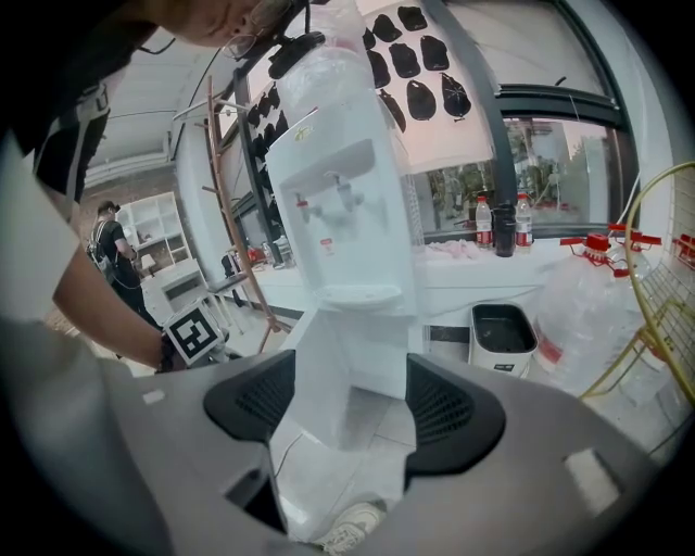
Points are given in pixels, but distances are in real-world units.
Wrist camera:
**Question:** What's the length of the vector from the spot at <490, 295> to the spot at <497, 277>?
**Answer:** Somewhere around 7.6 cm.

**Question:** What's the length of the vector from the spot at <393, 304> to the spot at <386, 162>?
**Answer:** ~26.6 cm

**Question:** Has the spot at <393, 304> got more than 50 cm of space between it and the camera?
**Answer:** no

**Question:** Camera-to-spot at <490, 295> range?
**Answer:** Close to 51.0 cm.

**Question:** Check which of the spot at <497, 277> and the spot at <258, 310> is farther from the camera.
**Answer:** The spot at <258, 310> is further.

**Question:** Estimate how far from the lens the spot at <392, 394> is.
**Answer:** I'd estimate 49.0 cm.

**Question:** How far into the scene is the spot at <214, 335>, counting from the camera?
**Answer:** Around 18.4 cm.

